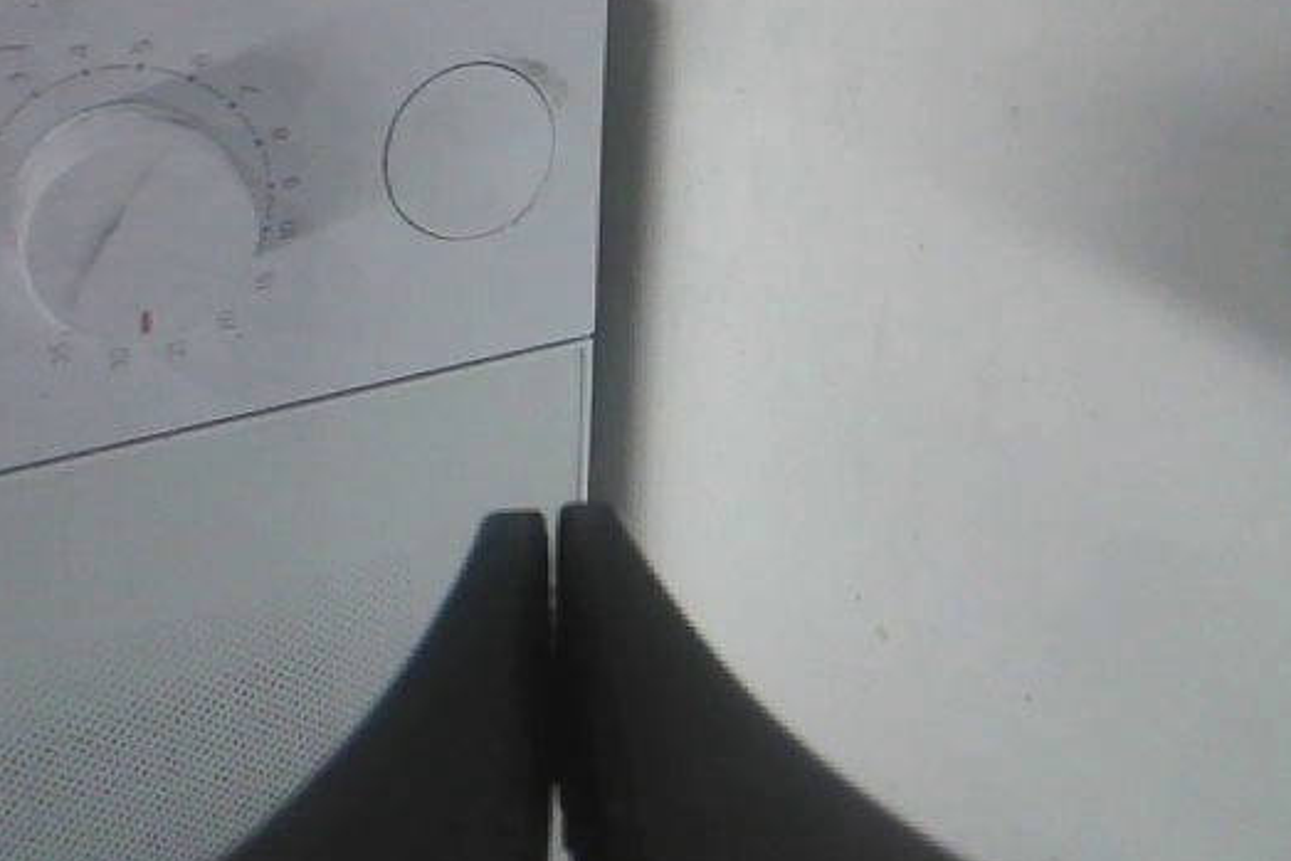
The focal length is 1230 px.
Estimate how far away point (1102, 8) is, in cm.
15.8
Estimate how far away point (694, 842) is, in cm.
6.6
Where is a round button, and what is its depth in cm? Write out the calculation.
Location: (470, 149)
Opposite edges: (470, 65), (470, 238)
Size in pixels = 238 - 65 = 173 px
True size ≈ 3.4 cm
Distance = focal length × true size / size in pixels = 1230 × 3.4 / 173 = 24.2 cm
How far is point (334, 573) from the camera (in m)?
0.26
